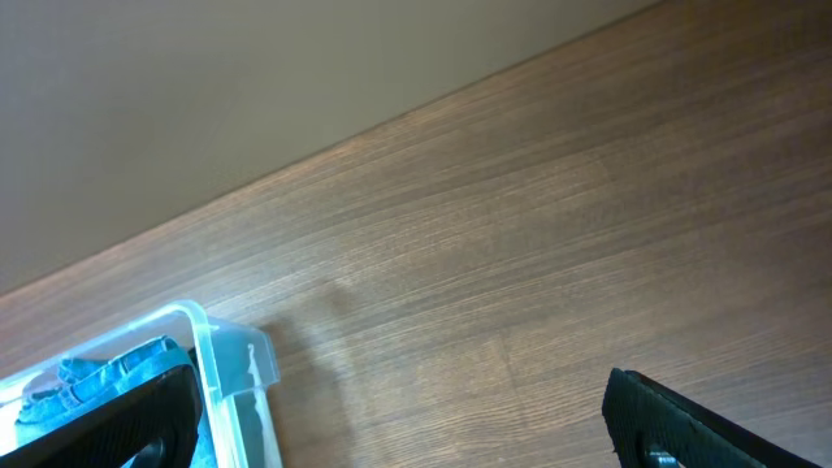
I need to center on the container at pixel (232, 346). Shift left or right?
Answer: left
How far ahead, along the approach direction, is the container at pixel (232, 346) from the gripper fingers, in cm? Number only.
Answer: 25.8
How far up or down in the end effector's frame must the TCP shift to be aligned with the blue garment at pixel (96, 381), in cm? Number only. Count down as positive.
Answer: 21.8
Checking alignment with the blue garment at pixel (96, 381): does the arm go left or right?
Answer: left
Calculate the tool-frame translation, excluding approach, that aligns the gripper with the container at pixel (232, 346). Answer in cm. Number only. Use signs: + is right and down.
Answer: [-18.0, 20.4]
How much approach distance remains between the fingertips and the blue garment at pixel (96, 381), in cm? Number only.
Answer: 22.3
